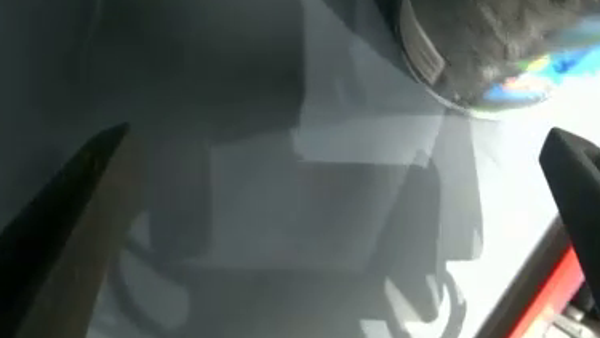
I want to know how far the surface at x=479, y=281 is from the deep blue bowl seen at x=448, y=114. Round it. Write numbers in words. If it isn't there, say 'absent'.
absent
Give the pixel coordinates of the red rail. If it isn't there, say 'absent'.
x=546, y=303
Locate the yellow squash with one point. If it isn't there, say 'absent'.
absent
